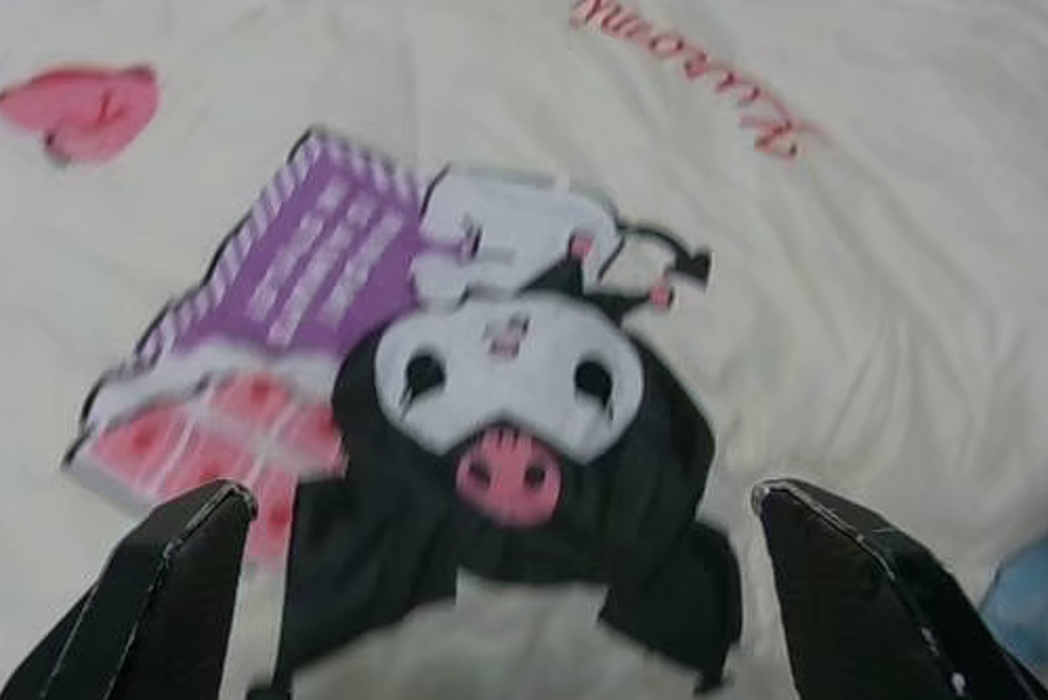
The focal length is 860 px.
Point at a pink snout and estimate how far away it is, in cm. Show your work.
Location: (507, 478)
Endpoints: (464, 450), (557, 504)
Apparent span = √((557 − 464)² + (504 − 450)²) = 108 px
Actual span ≈ 4.0 cm
Distance = focal length × actual span / apparent span = 860 × 4.0 / 108 = 31.9 cm
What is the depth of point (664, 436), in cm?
33.7
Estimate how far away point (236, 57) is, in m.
0.41
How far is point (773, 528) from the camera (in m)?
0.11
